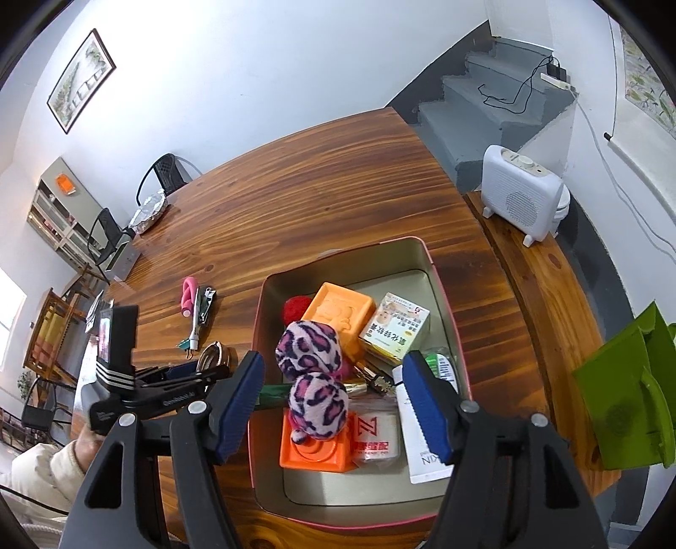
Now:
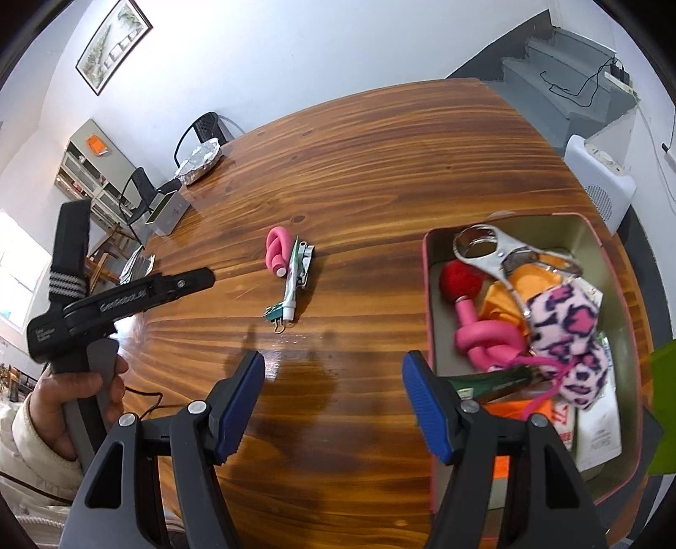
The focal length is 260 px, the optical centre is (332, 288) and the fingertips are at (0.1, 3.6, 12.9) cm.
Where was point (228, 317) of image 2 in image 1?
[160, 349]
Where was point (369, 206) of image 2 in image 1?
[260, 253]
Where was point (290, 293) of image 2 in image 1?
[193, 329]
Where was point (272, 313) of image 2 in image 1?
[183, 344]
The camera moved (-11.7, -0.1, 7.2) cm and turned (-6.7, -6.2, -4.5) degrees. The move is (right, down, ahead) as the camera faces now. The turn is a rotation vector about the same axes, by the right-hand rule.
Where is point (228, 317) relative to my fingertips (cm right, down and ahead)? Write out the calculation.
Same point in image 1: (160, 349)
Lens distortion: too large to triangulate
Estimated depth ≈ 33.0 cm
Right of the camera ≈ -14.1 cm
Down from the camera ≈ 4.0 cm
Offset = (right, down, depth) - fingertips = (-14.1, 4.0, 33.0) - (0.1, 3.6, 12.9) = (-14.2, 0.4, 20.1) cm
Is that point where the fingertips would close? no
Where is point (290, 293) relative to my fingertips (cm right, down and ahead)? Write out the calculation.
Same point in image 1: (193, 329)
Lens distortion: too large to triangulate
Estimated depth ≈ 28.2 cm
Right of the camera = (x - centre x) · depth / focal length = (290 - 332) · 28.2 / 260 = -4.6 cm
Down from the camera = (y - centre y) · depth / focal length = (293 - 288) · 28.2 / 260 = 0.5 cm
Offset = (right, down, depth) - fingertips = (-4.6, 0.5, 28.2) - (0.1, 3.6, 12.9) = (-4.7, -3.1, 15.3) cm
Is that point where the fingertips would close? no
